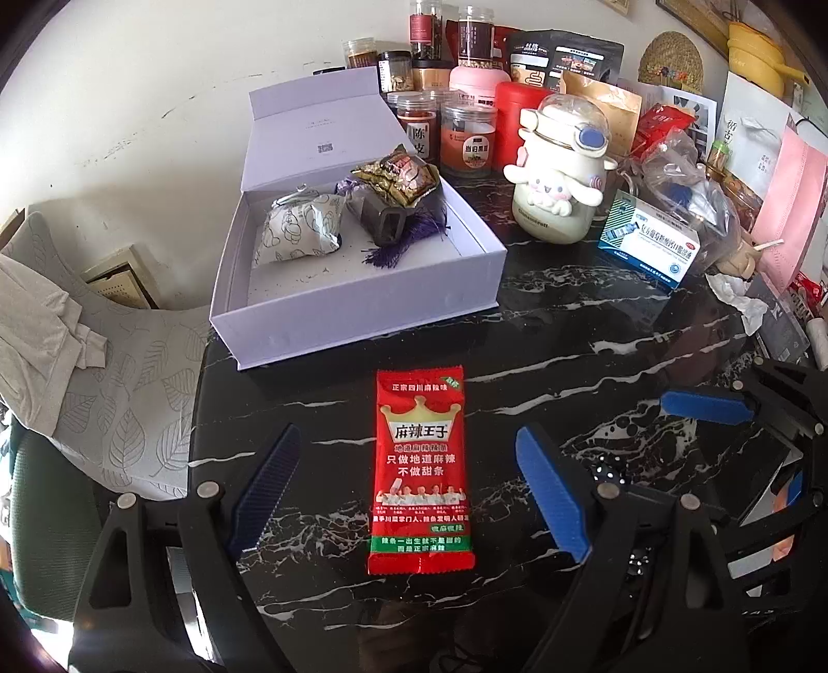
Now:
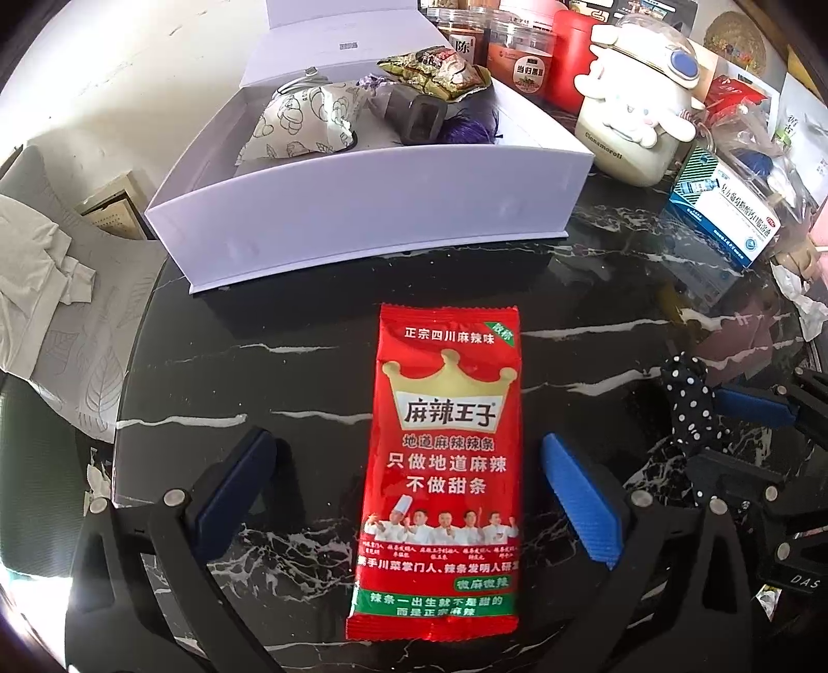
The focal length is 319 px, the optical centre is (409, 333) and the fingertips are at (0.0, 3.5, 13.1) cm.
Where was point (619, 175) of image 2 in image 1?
[549, 238]
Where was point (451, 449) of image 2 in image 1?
[422, 451]
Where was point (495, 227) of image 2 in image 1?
[443, 310]
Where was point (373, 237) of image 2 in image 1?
[362, 327]
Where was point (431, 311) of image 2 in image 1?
[408, 373]
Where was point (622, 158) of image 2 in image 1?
[547, 227]
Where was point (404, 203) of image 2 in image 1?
[380, 306]
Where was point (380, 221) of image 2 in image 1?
[366, 318]
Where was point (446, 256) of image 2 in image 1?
[411, 334]
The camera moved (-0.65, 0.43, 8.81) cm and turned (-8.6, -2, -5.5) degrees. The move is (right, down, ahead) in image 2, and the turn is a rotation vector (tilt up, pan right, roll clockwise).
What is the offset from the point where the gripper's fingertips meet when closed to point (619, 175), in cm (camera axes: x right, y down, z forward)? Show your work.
In image 1: (549, 238)
Lens distortion: too large to triangulate
Depth ≈ 20.8 cm
Right of the camera ≈ 18.4 cm
Down from the camera ≈ -13.8 cm
Offset = (right, down, depth) - fingertips = (18.4, -13.8, 20.8) - (0.0, 3.5, 13.1) = (18.4, -17.3, 7.7) cm
Between the fingers? no
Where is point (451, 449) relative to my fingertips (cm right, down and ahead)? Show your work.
In image 1: (422, 451)
Lens distortion: too large to triangulate
Depth ≈ 10.3 cm
Right of the camera ≈ 1.4 cm
Down from the camera ≈ 4.0 cm
Offset = (right, down, depth) - fingertips = (1.4, 4.0, 10.3) - (0.0, 3.5, 13.1) = (1.4, 0.5, -2.8) cm
Between the fingers? maybe
